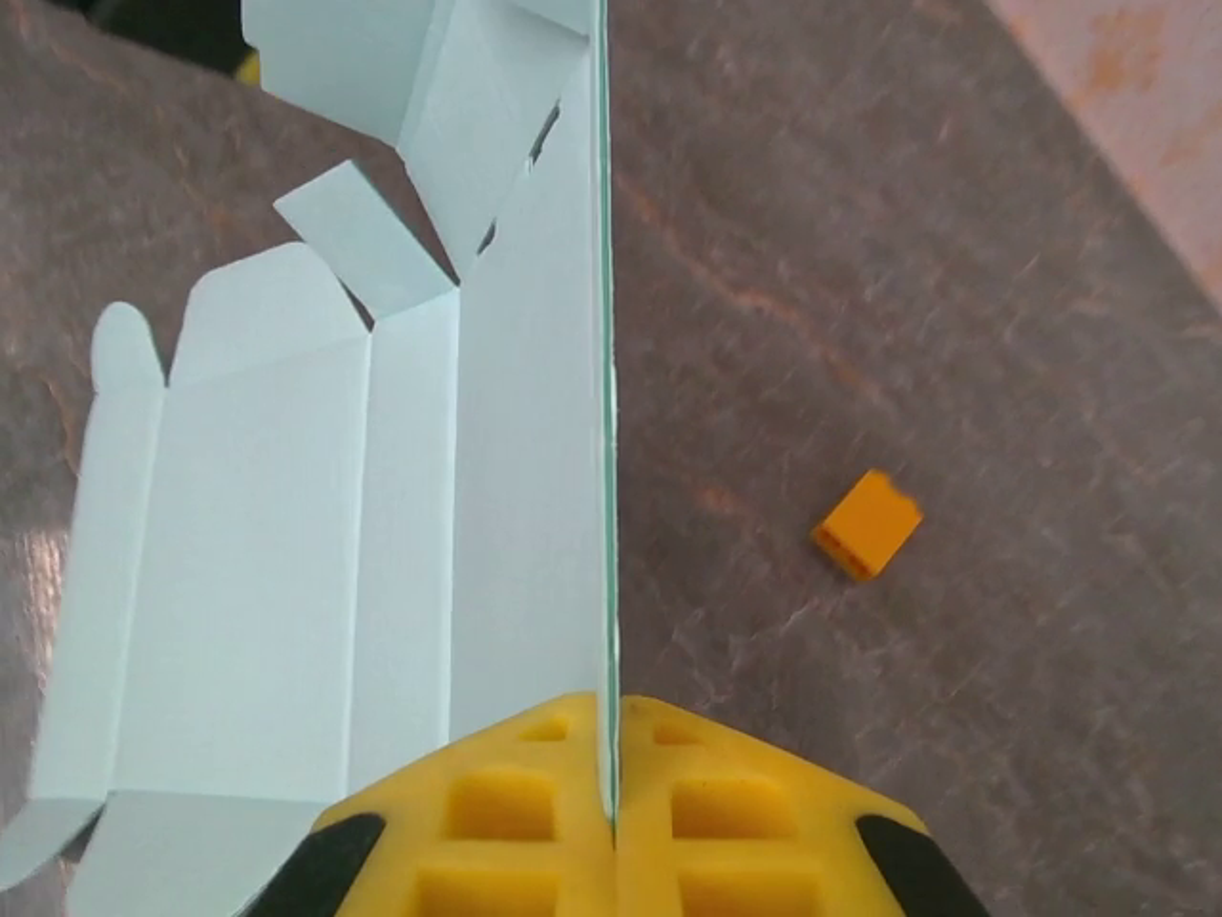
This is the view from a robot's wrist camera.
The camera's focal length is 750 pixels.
Question: Would you mind estimating how wide the small orange toy brick seen at column 871, row 524 is (centimeters)?
Answer: 4.4 cm

